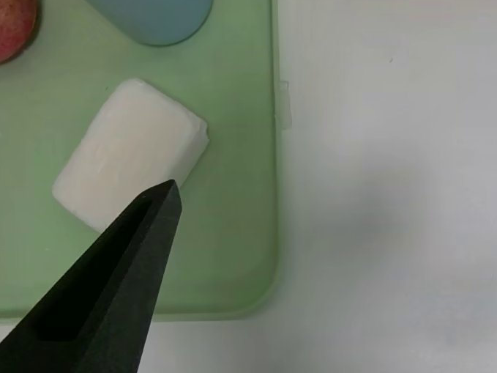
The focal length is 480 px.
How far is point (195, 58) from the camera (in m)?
0.300
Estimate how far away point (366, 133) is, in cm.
28.1
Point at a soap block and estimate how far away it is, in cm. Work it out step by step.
Pixel: (144, 143)
Edge pixels: (90, 225), (171, 99)
Size in the image = √((171 - 90)² + (225 - 99)²) = 150 px
Physical size ≈ 8.4 cm
Distance = focal length × physical size / size in the image = 480 × 8.4 / 150 = 26.9 cm
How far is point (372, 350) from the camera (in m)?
0.264
